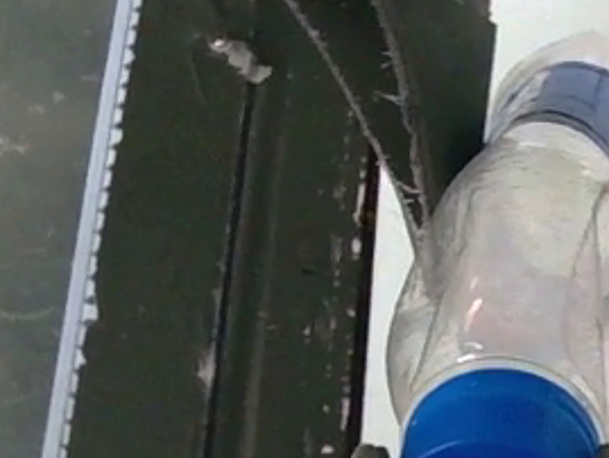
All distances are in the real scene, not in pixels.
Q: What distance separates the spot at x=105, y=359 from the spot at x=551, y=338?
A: Close to 33.0 cm.
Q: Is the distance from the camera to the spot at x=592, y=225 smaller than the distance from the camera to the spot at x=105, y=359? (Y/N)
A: Y
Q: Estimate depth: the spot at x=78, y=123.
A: The camera is 50.2 cm from the spot at x=78, y=123.
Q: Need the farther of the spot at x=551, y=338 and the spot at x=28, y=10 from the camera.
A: That's the spot at x=28, y=10.
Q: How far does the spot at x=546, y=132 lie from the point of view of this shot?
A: Roughly 19.8 cm.
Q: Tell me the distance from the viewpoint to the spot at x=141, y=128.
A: 49.6 cm from the camera.
